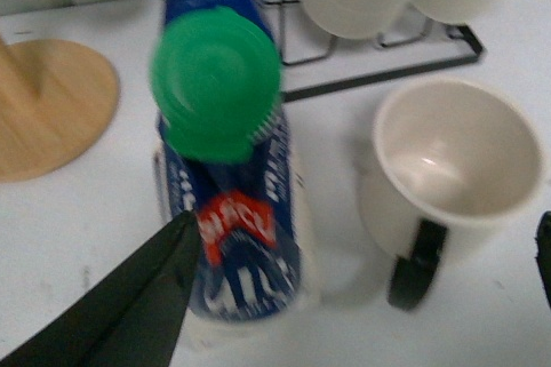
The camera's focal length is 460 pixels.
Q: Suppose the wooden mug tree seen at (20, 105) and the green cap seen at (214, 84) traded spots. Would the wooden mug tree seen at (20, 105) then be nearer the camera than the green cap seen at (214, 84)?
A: Yes.
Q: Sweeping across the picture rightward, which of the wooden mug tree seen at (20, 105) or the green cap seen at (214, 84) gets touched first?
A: The wooden mug tree.
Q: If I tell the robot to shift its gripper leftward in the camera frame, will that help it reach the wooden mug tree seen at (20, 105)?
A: Yes.
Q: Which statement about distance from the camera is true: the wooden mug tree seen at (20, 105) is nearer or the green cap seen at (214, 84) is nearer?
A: The green cap is nearer.
